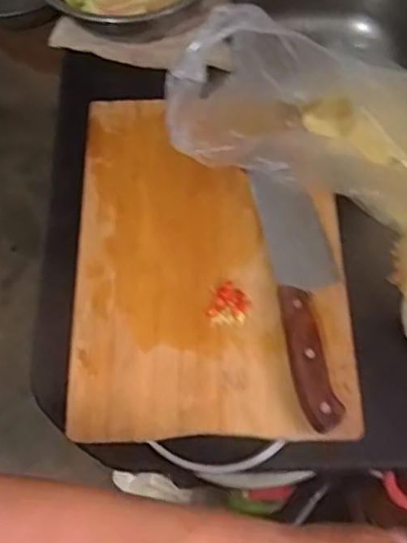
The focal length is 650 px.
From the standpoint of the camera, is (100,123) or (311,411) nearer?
(311,411)

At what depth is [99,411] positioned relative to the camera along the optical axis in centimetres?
54.7

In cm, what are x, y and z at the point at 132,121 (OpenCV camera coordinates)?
(-7.4, -15.7, 66.3)

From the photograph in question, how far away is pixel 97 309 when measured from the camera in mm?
573

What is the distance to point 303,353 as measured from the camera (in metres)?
0.537

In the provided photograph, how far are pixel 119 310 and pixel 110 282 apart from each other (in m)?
0.030

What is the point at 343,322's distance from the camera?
572 millimetres

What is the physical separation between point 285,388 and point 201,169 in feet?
0.731

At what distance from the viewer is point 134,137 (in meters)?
0.656

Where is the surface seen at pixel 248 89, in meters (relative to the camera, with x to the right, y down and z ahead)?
(0.036, -0.146, 0.511)

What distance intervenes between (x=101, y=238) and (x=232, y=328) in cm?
14.8

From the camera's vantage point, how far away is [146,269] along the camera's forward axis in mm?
593

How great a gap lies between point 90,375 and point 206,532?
22.0cm

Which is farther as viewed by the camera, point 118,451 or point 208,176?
point 208,176

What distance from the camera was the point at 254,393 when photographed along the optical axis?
551 millimetres

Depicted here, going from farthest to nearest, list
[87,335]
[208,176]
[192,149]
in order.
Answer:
[208,176] > [87,335] > [192,149]

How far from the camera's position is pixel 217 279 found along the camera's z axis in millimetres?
584

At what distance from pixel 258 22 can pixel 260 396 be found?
0.977 feet

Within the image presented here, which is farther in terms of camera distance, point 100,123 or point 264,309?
point 100,123

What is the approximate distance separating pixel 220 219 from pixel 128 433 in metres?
0.206

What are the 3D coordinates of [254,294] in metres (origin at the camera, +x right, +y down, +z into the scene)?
(0.045, 0.020, 0.585)

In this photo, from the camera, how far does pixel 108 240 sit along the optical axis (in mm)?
604

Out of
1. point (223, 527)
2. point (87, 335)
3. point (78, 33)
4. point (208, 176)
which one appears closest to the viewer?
point (223, 527)
